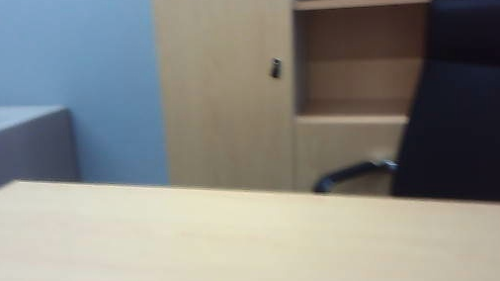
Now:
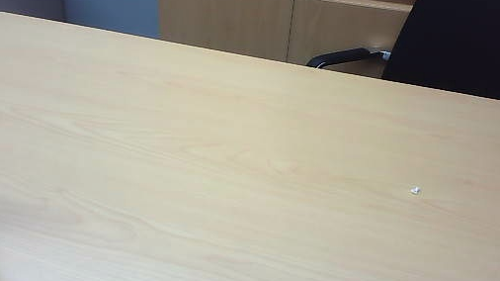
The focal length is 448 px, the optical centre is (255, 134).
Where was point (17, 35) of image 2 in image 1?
[32, 203]
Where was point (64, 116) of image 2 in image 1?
out of view
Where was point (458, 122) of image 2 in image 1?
[479, 235]
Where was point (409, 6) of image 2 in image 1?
[404, 117]
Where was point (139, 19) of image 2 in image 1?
[149, 160]
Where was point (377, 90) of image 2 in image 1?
[390, 211]
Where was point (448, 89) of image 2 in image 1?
[461, 194]
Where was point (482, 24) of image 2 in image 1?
[478, 127]
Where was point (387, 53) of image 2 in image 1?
[392, 164]
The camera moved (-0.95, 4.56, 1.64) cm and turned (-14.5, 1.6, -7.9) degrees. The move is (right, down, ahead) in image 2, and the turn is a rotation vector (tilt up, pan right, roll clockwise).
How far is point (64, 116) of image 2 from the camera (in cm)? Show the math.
Match in image 1: out of view, so can't triangulate
Depth by eye ≈ 71.7 cm
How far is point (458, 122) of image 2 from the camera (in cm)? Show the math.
Match in image 1: (479, 235)
Lens distortion: small
Corrected for the turn = (479, 235) rotated by (14.5, -1.6, 7.9) degrees = (449, 147)
Disparity in y = 147 - 122 = 25 px
Pixels from centre = 147 - 134 = 13 px
Depth = (focal length * move down - pixels from centre * move ahead) / disparity = (448 * 4.56 - 13 * 1.64) / 25 = (2042.88 - 21.32) / 25 = 2021.56 / 25 = 80.9 cm
